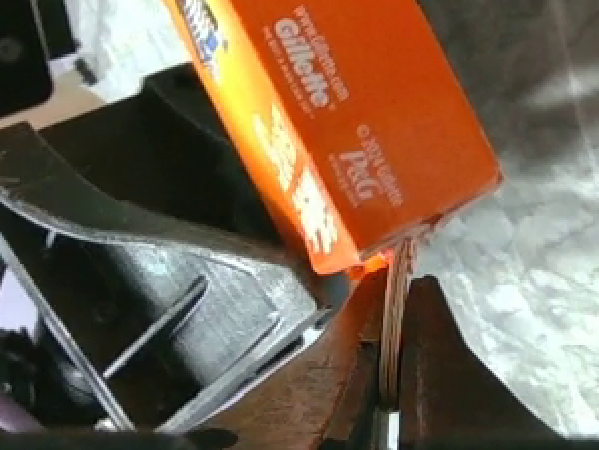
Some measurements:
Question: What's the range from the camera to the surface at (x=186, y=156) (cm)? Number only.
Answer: 24.6

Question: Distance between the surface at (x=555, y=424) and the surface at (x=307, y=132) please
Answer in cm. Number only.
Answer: 20.4

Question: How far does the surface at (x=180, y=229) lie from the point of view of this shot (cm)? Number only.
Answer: 19.1

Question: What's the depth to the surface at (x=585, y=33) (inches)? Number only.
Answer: 5.4

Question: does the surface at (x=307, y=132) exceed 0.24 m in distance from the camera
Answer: no

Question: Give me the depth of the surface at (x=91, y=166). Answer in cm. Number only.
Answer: 24.2

